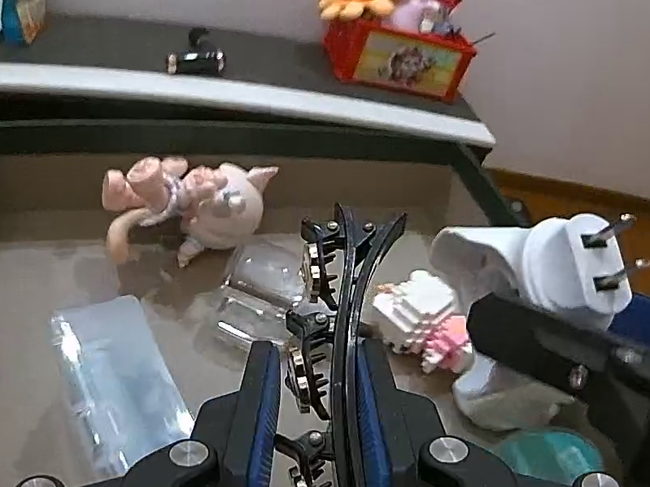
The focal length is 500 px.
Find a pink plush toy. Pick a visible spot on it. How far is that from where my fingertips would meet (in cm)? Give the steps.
Where the fingertips would meet: pixel (310, 357), depth: about 13.1 cm
Pink plush toy: pixel (221, 204), depth: about 21.8 cm
Forward = object depth - fingertip depth = 21.8 - 13.1 = 8.7 cm
Right of the fingertips: about -3.9 cm
Down from the fingertips: about -4.5 cm
Straight-line distance = sqrt(forward^2 + right^2 + down^2) = sqrt(8.7^2 + (-3.9)^2 + (-4.5)^2) = 10.5 cm
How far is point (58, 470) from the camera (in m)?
0.15
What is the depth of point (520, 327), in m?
0.12
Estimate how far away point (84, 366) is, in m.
0.13
